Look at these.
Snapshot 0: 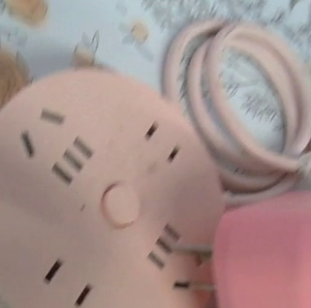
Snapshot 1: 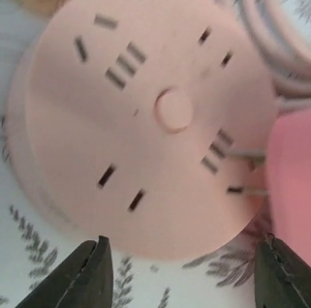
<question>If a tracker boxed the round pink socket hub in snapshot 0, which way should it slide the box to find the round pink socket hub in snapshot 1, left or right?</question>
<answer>Right.</answer>
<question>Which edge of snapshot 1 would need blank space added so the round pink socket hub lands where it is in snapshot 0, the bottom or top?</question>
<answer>Top.</answer>
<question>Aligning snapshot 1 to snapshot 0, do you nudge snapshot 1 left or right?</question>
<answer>Left.</answer>
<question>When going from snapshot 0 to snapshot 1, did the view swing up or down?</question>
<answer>Down.</answer>
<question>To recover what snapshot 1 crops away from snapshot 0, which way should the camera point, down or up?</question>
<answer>Up.</answer>
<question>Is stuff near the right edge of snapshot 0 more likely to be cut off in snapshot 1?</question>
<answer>Yes.</answer>
